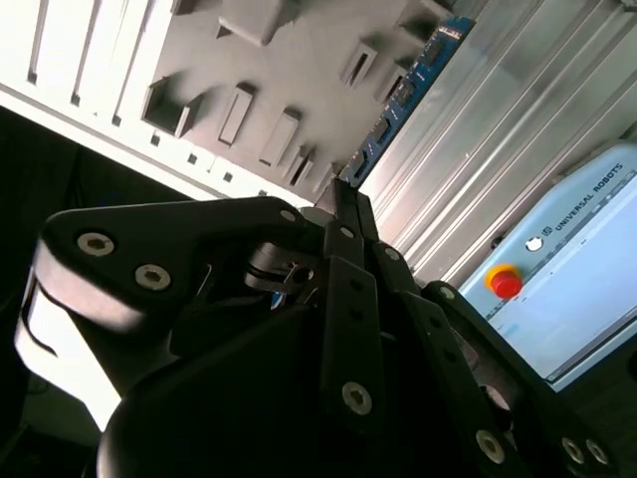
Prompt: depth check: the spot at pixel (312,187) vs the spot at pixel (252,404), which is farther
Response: spot at pixel (312,187)

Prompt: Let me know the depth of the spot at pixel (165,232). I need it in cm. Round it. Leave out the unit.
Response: 9

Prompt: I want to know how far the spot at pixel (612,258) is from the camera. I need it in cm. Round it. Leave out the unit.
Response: 43

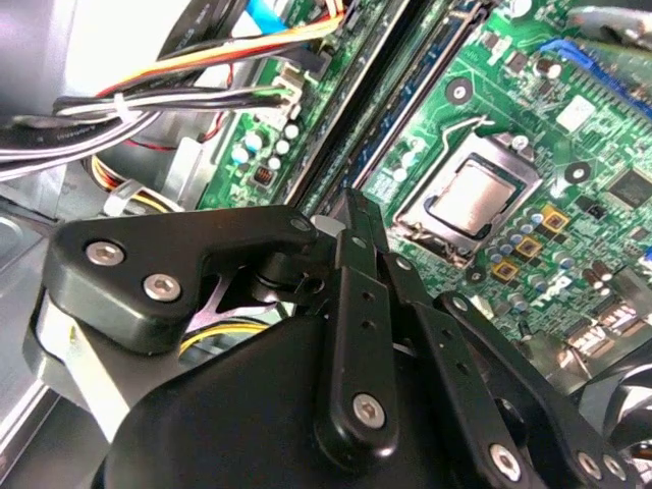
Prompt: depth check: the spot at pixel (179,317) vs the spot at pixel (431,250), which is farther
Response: spot at pixel (431,250)

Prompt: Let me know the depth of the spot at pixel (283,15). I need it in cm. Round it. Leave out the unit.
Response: 17

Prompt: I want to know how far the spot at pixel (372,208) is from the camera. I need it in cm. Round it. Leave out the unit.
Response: 16

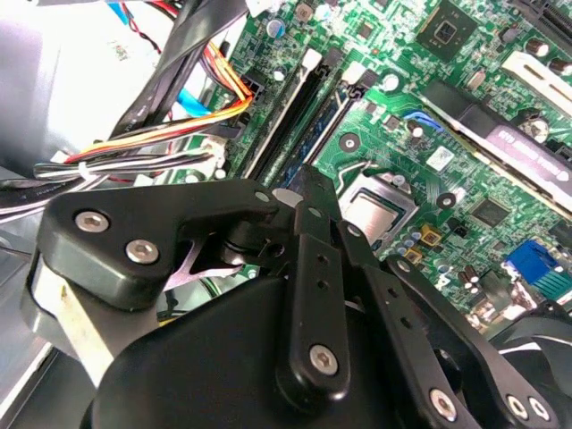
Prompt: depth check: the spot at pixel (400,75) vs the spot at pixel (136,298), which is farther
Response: spot at pixel (400,75)

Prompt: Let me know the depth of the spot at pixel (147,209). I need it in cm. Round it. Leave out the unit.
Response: 9

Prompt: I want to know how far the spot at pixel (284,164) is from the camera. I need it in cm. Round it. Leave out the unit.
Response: 21

